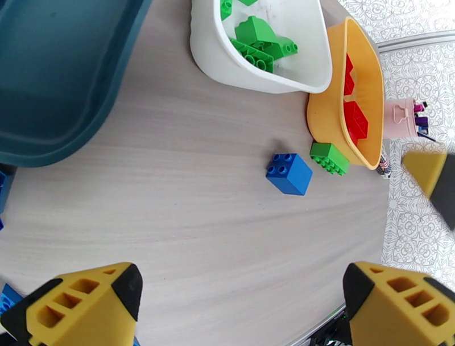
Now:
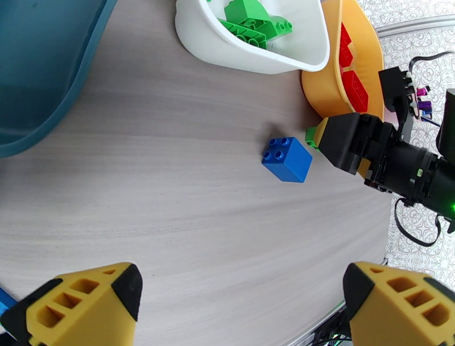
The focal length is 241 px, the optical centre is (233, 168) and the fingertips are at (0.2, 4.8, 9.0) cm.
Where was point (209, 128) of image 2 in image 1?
[218, 143]
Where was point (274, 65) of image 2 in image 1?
[279, 87]
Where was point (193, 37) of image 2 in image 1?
[206, 57]
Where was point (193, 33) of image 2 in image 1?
[206, 53]
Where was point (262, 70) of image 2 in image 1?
[268, 90]
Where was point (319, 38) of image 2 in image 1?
[323, 62]
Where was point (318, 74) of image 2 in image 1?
[319, 96]
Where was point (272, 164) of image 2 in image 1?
[276, 178]
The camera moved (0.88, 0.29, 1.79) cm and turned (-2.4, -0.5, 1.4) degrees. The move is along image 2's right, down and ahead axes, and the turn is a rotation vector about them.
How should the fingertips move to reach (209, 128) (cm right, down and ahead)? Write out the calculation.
Same point in image 1: (218, 143)
Lens distortion: small, but the shift is too small to rely on once the turn is undone
Depth by eye ~ 21.3 cm
Right of the camera = (x - centre x) * depth / focal length = (209 - 233) * 21.3 / 241 = -2.1 cm
Down from the camera = (y - centre y) * depth / focal length = (128 - 168) * 21.3 / 241 = -3.5 cm
From the fingertips = (right, down, depth) - fingertips = (-2.1, -3.5, 21.3) - (0.2, 4.8, 9.0) = (-2.3, -8.3, 12.3) cm
Would closing now pinch that exact spot? no
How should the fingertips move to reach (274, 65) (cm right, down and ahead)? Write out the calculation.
Same point in image 1: (279, 87)
Lens distortion: small
Without the rotation = (279, 87) rotated by (2.4, 0.5, -1.4) degrees = (280, 74)
Shift in y = 74 - 65 = 9 px, too small to triangulate
Depth by eye ~ 19.2 cm
Right of the camera ~ 3.6 cm
Down from the camera ~ -8.9 cm
From the fingertips = (right, down, depth) - fingertips = (3.6, -8.9, 19.2) - (0.2, 4.8, 9.0) = (3.4, -13.7, 10.2) cm
Would closing now pinch that exact spot? no
